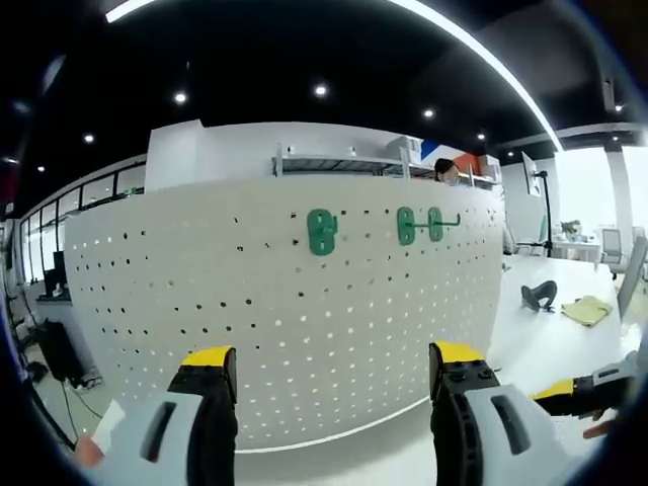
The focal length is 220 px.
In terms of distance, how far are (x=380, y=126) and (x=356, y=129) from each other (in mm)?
416

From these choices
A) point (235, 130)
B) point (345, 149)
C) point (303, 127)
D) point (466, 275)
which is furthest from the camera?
point (345, 149)

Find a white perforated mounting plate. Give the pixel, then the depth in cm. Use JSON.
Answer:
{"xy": [304, 305], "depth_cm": 20.7}

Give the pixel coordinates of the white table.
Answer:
[547, 344]

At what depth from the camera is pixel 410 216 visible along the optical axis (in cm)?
23.9

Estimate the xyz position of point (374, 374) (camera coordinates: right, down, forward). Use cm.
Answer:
(5.9, 16.7, 24.4)

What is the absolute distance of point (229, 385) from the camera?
0.239 feet

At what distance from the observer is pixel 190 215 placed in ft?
0.545

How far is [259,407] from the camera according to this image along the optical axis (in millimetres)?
198

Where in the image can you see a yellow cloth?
[587,309]

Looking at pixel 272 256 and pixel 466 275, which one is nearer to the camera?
pixel 272 256

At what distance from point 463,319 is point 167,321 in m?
0.415

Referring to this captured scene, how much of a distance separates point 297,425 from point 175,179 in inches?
103.84

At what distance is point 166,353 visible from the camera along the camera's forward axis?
161 mm

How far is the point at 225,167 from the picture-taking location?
88.60 inches

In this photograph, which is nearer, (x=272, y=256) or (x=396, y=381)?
(x=272, y=256)

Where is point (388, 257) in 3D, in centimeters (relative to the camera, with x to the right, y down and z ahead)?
(6.6, 1.1, 23.6)

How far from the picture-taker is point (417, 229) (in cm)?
24.5

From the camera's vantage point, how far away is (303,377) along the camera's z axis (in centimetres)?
21.3

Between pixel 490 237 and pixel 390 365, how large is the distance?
281 mm

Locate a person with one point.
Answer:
[443, 170]
